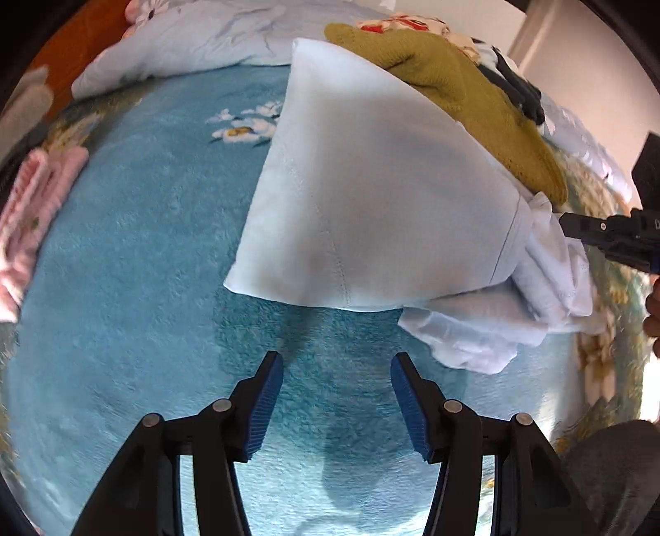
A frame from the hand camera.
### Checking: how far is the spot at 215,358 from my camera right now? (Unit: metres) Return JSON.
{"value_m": 0.133}

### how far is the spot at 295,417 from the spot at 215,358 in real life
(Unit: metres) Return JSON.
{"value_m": 0.056}

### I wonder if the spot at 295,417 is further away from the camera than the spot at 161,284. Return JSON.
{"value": false}

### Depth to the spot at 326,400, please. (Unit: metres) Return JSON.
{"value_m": 0.129}

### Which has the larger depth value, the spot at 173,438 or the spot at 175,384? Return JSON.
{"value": "spot at 175,384"}

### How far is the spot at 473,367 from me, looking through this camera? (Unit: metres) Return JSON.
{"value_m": 0.137}

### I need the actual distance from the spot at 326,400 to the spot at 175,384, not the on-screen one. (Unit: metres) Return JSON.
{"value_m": 0.091}

